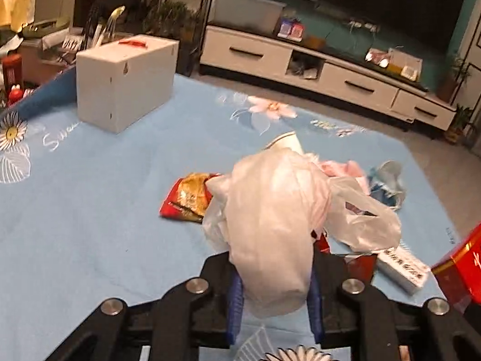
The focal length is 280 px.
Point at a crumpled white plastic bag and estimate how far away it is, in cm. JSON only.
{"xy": [273, 221], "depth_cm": 8.7}
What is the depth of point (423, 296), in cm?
28.3
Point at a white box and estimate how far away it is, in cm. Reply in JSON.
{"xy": [125, 84], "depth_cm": 37.0}
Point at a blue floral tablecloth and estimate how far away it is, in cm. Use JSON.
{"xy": [56, 217], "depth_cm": 23.8}
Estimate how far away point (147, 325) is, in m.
0.064
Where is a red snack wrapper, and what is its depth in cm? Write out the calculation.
Location: (186, 196)
Endpoints: (180, 221), (195, 172)
Apparent size = √((195 - 180)² + (221 - 172)²) = 51 px
True size ≈ 5.8 cm
Depth = focal length × true size / apparent size = 280 × 5.8 / 51 = 31.8 cm
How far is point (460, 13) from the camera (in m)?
1.762
